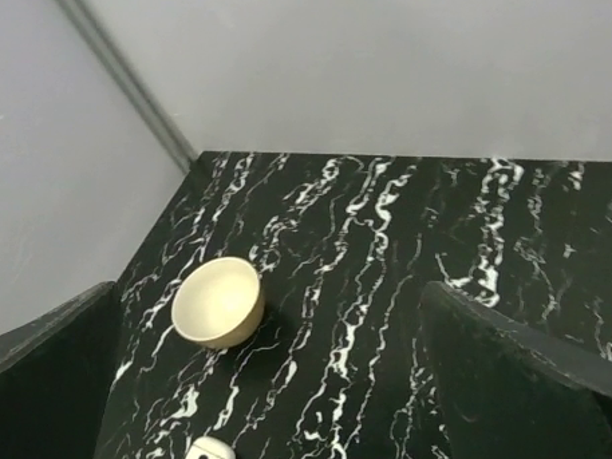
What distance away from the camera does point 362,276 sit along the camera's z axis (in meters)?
0.640

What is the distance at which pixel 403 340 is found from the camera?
0.568 meters

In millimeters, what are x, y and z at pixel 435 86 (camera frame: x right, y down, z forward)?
(152, -169, 627)

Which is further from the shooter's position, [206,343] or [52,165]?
[52,165]

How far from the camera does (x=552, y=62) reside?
54.8 centimetres

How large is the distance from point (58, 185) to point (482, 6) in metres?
0.595

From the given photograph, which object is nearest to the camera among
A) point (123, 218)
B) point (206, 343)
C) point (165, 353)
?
point (206, 343)

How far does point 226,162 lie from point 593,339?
59.5cm

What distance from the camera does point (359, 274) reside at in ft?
2.108

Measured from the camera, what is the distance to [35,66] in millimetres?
688

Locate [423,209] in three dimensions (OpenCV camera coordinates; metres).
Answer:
(0.147, -0.025, 0.670)

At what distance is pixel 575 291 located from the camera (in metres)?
0.537

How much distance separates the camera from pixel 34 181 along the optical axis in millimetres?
704

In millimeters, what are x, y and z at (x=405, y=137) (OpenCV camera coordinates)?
(132, -124, 715)

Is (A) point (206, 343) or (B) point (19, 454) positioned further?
(A) point (206, 343)

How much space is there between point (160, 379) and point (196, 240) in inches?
8.76

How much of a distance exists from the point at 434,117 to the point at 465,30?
0.434ft

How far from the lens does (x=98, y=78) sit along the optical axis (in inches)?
30.50

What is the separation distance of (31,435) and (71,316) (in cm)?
2.7

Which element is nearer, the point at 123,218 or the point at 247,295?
the point at 247,295

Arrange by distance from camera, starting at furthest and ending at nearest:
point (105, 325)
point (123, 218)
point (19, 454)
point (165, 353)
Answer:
point (123, 218)
point (165, 353)
point (105, 325)
point (19, 454)

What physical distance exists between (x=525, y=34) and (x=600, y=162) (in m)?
0.191

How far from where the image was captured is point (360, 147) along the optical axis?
2.520ft
